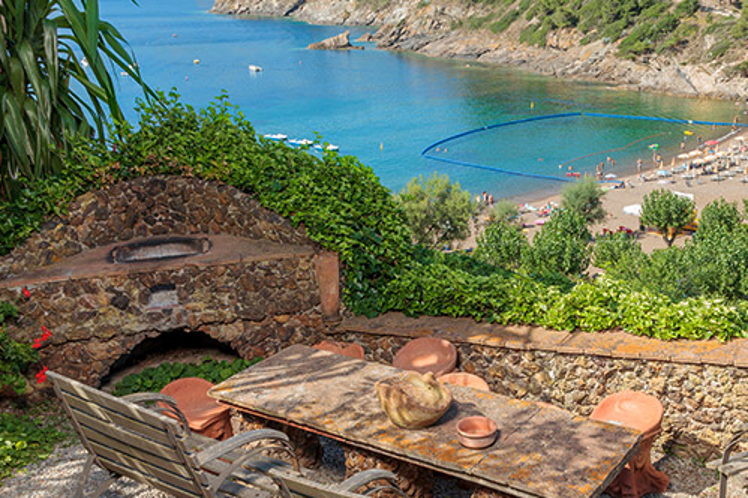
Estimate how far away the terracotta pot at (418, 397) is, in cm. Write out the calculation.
Edges: (377, 400), (453, 400)
Physical span ≈ 35.5 cm
Span in pixels = 453 − 377 = 76 px
Focal length ≈ 820 px
Depth = focal length × physical span / span in pixels = 820 × 35.5 / 76 = 383.0 cm
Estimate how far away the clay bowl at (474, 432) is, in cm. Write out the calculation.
Edges: (455, 430), (498, 430)
Physical span ≈ 19.7 cm
Span in pixels = 498 − 455 = 43 px
Depth = focal length × physical span / span in pixels = 820 × 19.7 / 43 = 375.7 cm
